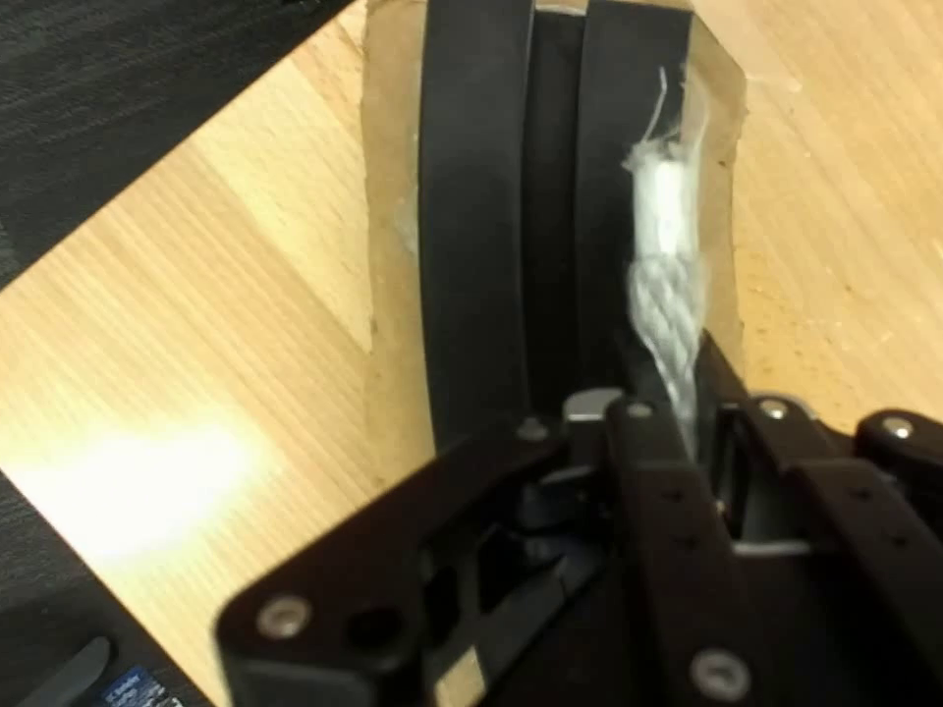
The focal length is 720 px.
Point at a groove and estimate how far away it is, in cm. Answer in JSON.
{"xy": [551, 196], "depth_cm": 17.1}
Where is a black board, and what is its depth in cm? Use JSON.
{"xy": [475, 196], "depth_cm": 16.7}
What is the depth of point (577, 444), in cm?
12.6
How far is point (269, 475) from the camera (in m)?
0.258
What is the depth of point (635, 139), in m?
0.168
